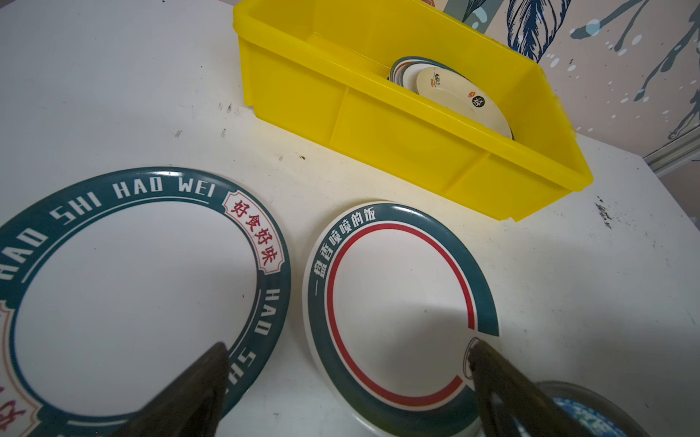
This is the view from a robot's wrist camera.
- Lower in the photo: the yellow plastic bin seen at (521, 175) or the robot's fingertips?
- the robot's fingertips
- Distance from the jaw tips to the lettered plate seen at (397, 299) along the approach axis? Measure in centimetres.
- 10.3 centimeters
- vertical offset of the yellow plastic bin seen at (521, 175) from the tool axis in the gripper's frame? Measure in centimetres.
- 0.7 centimeters up
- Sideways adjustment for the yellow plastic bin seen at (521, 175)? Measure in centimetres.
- 18.0 centimeters right
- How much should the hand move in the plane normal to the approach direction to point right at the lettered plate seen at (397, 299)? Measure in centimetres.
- 4.6 centimeters right and 7.6 centimeters down
